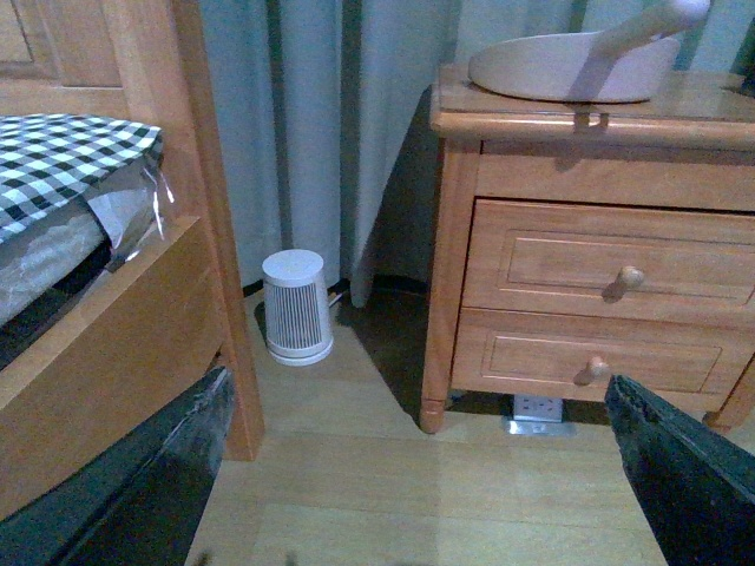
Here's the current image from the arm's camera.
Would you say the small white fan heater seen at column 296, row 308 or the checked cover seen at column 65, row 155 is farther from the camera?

The small white fan heater

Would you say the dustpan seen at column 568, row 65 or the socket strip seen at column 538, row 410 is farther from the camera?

The socket strip

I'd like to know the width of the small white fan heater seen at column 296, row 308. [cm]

About 11.8 centimetres

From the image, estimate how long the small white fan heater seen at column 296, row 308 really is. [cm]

About 22.3 centimetres

